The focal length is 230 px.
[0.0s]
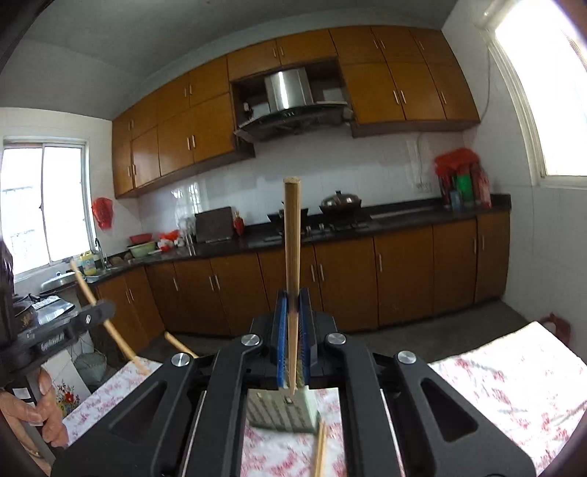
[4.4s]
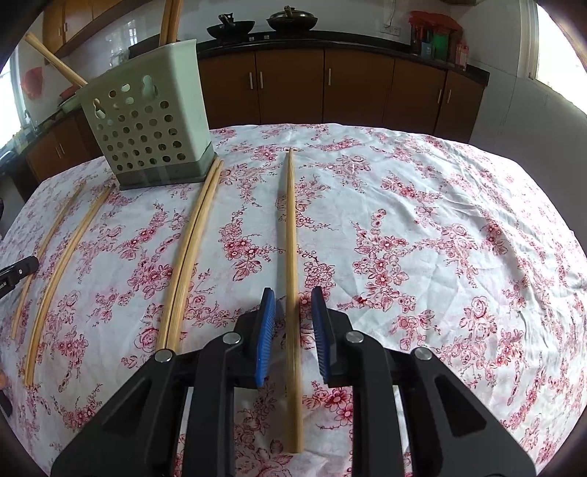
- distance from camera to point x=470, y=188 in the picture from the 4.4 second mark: 0.2 m
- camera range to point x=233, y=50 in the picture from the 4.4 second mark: 0.9 m
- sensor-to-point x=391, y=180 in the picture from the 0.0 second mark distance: 1.8 m
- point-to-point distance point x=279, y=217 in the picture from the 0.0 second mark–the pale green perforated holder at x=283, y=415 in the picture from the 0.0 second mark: 1.4 m
